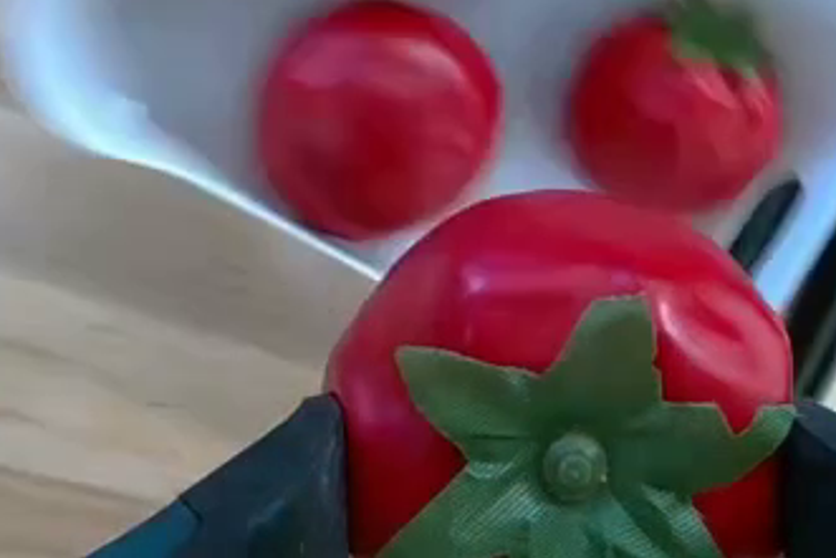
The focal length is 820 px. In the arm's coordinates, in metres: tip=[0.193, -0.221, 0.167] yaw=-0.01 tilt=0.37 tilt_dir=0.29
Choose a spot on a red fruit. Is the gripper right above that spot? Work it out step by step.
Red fruit: pixel (561, 443)
Spot straight below the gripper: (583, 431)
Offset right in the picture: about -0.010 m
Offset up in the picture: about 0.006 m
Picture right, in the arm's axes = (cos(yaw), sin(yaw)) = (cos(-0.01), sin(-0.01)) = (1.000, -0.010)
Picture up, in the arm's axes = (-sin(yaw), cos(yaw)) = (0.010, 1.000)
Move = offset right * picture right + offset up * picture up = -0.010 * (1.000, -0.010) + 0.006 * (0.010, 1.000) = (-0.010, 0.006) m
Goal = tip + move = (0.193, -0.221) + (-0.010, 0.006) = (0.183, -0.215) m
Distance to move = sqrt((-0.010)^2 + 0.006^2) = 0.012 m
Lined up (within 0.02 m)? 0.012 < 0.02, so yes
